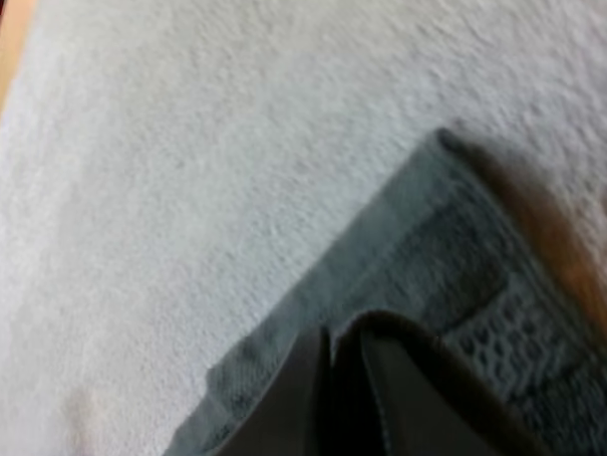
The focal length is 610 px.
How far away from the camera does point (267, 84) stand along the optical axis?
25.0cm

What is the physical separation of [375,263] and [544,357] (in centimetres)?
6.4

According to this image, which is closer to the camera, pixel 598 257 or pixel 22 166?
pixel 598 257

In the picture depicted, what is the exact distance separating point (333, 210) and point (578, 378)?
10.2 cm

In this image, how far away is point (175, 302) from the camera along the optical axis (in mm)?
325

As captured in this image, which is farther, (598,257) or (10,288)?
(10,288)

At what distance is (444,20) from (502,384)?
0.109m

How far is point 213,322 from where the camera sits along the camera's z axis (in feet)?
0.982

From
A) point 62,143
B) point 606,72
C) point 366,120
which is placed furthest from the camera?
point 62,143

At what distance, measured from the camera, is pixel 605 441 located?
0.156 m

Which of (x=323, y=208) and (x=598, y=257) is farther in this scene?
(x=323, y=208)

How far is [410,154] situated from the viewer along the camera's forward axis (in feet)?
0.650

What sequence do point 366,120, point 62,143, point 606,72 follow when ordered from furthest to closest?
point 62,143, point 366,120, point 606,72

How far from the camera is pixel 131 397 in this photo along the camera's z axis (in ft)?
1.225

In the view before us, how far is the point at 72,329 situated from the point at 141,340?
102 mm

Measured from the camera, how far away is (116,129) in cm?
35.4

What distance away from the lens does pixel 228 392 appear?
0.301 metres

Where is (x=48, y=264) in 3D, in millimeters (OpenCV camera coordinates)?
(-186, 27, 455)

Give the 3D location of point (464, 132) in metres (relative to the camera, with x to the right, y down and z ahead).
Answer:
(0.048, -0.029, 0.183)

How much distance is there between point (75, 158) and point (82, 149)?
1.3 centimetres

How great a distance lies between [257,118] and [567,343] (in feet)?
0.495

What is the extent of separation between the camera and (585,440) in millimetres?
160

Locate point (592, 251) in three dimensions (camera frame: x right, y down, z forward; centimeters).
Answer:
(7.5, 0.6, 15.7)
